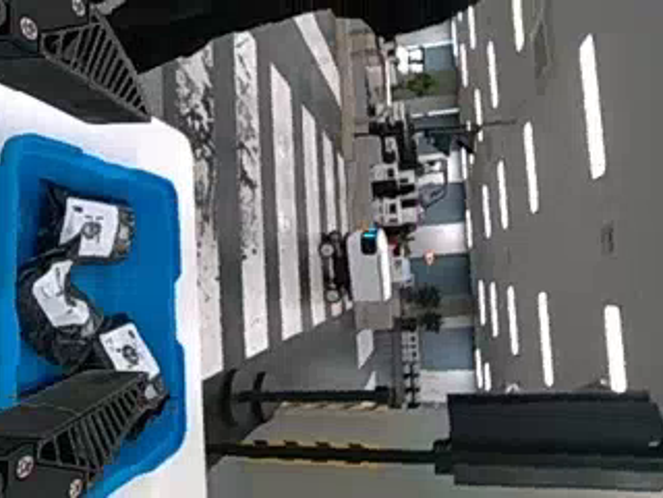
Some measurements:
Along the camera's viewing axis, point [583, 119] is 449 cm out.
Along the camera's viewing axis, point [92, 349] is 45 cm out.
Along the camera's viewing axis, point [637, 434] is 157 cm out.
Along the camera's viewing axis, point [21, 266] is 37 cm out.
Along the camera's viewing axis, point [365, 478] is 241 cm out.
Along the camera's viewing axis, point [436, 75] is 964 cm out.
